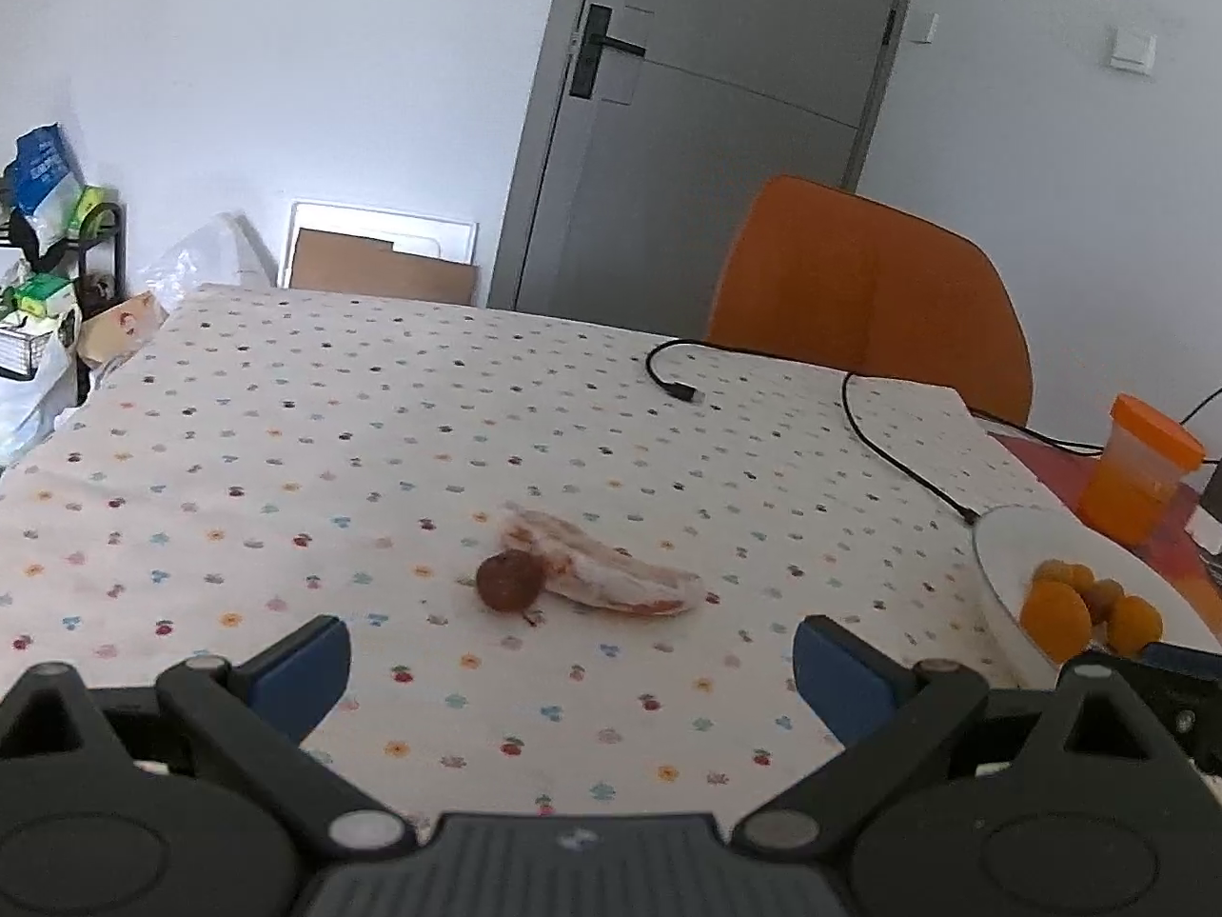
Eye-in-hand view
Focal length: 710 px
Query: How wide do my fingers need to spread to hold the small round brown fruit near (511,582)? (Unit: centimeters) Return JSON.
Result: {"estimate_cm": 2.6}
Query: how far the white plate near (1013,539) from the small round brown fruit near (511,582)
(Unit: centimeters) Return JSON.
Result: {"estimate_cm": 30.0}
